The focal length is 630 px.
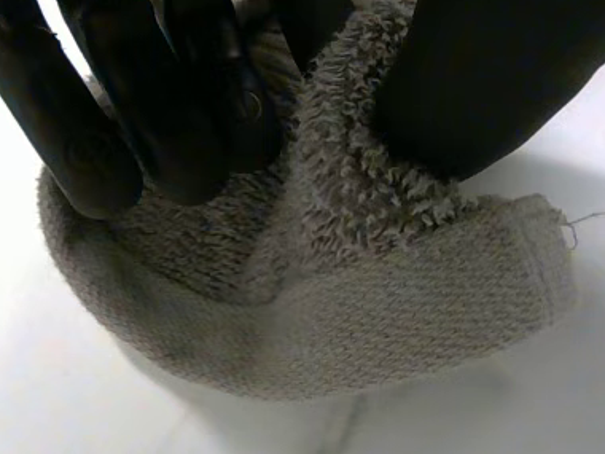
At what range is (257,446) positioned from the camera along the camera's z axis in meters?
0.120

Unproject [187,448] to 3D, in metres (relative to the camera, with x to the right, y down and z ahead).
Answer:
(-0.023, 0.044, 0.124)

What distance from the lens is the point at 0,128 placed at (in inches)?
9.86

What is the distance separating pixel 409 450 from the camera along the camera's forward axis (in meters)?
0.111

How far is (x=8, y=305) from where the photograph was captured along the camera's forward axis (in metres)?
0.175

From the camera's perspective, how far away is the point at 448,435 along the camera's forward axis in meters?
0.111

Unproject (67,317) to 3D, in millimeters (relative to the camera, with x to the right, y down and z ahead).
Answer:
(-61, 24, 160)

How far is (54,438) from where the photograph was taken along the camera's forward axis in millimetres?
138

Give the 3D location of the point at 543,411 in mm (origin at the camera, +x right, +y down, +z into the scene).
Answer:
(40, 31, 108)

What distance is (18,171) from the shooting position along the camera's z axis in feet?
0.739

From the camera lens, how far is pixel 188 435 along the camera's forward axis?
0.410 feet

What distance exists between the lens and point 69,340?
15.5cm
